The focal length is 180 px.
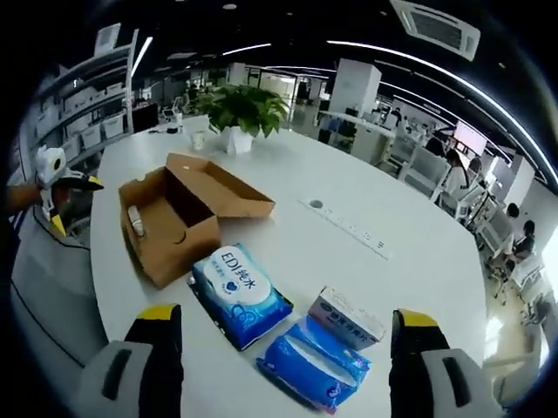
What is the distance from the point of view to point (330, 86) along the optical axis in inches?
178.25

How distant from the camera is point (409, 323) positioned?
0.074 m

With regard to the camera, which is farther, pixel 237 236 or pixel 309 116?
pixel 309 116

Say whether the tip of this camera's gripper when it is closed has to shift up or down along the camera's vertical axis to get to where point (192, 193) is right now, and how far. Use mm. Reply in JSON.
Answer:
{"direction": "up", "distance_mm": 118}

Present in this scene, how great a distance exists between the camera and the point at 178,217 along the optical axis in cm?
39.4

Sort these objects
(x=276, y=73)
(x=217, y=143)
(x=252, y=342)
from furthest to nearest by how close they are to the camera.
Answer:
(x=276, y=73)
(x=217, y=143)
(x=252, y=342)

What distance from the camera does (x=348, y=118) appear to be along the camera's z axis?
9.548ft

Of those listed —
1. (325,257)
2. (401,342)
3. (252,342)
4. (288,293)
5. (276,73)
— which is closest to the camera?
(401,342)

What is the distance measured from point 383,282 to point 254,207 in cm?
31.4

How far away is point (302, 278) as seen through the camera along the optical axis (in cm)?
33.3

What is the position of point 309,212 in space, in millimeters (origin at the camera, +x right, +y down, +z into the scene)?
(55, -34, 488)

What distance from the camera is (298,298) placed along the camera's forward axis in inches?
11.83

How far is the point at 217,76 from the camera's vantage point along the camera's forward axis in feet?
15.030

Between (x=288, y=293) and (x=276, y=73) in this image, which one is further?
(x=276, y=73)

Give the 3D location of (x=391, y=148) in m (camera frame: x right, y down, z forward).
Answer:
(1.662, -1.238, 2.465)

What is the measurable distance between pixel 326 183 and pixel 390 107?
251.06 inches

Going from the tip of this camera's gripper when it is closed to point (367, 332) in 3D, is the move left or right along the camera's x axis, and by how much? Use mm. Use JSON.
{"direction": "right", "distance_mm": 98}

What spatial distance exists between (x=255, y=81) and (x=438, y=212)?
7.047 m

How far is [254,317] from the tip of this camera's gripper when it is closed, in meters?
0.116

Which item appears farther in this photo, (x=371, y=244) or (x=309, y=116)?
(x=309, y=116)

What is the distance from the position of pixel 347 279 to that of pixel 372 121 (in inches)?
195.70

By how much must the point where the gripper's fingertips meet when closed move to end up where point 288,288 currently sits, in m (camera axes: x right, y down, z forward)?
(-0.012, 0.058, 0.184)

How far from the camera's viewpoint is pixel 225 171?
49.5cm

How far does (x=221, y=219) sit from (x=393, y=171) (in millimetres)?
3246

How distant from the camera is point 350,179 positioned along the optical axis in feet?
2.270

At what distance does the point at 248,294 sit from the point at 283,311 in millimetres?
59

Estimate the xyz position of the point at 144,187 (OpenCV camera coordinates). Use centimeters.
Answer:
(-38.9, -10.1, 37.8)
